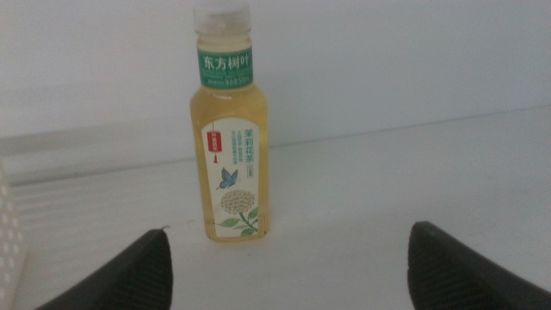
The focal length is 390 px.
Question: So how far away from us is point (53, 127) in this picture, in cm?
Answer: approximately 42.6 cm

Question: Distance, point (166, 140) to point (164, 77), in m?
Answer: approximately 0.080 m

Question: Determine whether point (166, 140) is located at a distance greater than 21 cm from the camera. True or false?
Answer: true

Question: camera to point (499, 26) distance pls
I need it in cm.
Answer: approximately 50.4 cm

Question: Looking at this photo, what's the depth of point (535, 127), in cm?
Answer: approximately 54.6 cm

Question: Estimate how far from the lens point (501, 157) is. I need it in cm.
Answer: approximately 48.3 cm

